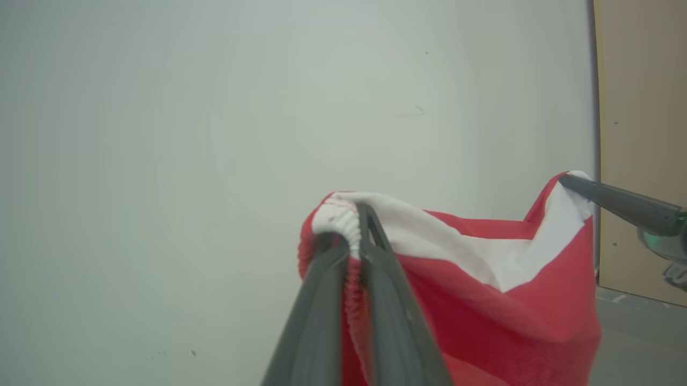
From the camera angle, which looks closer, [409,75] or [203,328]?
[203,328]

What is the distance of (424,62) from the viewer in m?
0.51

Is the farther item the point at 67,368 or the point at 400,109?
the point at 400,109

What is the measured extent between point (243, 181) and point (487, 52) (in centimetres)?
62.6

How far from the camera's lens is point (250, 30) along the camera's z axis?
1.125ft

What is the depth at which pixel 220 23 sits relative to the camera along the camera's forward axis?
329mm

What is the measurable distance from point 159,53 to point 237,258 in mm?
265

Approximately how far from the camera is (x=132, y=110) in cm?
28.2

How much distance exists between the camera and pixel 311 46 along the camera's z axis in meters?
0.39

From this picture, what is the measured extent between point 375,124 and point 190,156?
298 mm

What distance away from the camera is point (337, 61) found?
0.41m

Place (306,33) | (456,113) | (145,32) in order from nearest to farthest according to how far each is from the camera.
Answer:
(145,32)
(306,33)
(456,113)

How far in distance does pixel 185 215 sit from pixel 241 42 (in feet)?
0.78

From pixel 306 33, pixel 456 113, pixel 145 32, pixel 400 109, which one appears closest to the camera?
pixel 145 32

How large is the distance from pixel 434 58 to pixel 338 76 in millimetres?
238

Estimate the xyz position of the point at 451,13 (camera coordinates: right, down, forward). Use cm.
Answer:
(23.0, -40.4, 53.4)

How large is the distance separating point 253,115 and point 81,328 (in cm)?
30.9

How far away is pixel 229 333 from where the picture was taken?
0.34 m

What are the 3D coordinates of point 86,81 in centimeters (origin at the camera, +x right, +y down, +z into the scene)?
(-28.6, -13.7, 27.5)

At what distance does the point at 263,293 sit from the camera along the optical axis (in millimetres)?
363

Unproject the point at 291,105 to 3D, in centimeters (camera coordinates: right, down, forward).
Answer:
(-7.3, -14.4, 37.7)

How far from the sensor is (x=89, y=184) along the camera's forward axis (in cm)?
26.4

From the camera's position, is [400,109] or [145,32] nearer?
[145,32]
